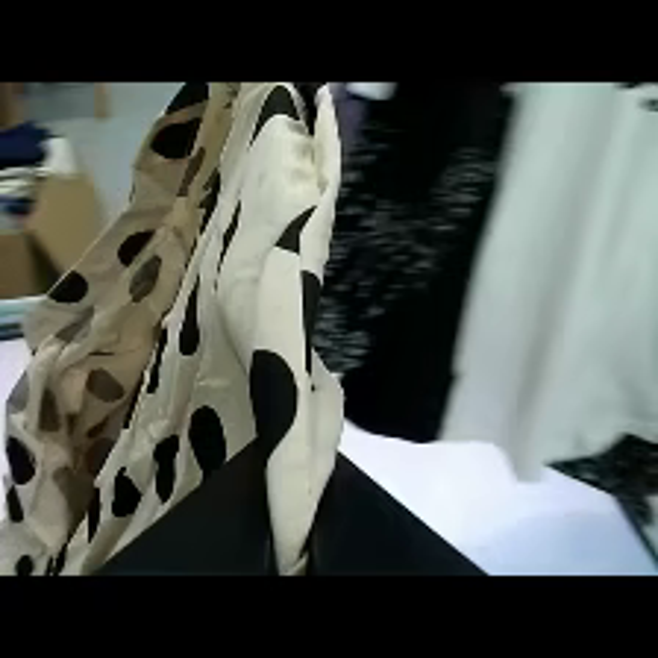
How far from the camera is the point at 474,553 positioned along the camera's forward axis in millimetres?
716
